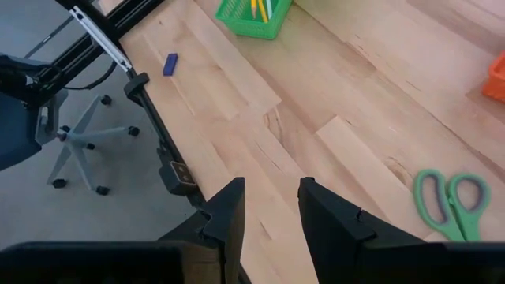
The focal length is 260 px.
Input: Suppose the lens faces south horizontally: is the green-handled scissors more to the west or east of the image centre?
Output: west
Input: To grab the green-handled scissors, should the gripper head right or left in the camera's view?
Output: right
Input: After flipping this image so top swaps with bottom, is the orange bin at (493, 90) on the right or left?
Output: right
